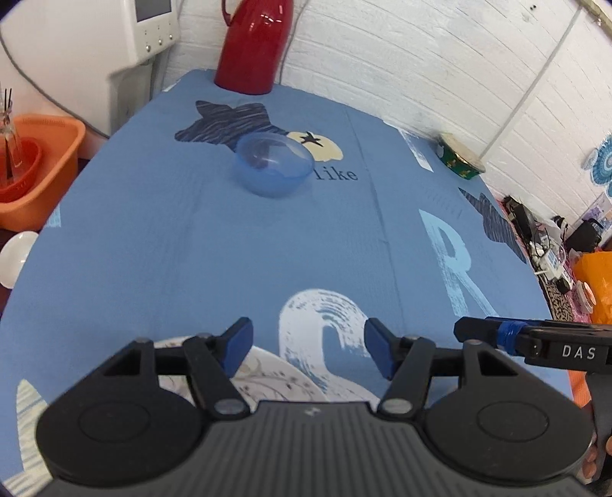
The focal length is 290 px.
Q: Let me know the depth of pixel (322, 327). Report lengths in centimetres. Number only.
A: 27.3
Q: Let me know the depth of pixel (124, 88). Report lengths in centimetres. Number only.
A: 44.5
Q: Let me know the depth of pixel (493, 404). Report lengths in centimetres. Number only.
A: 5.3
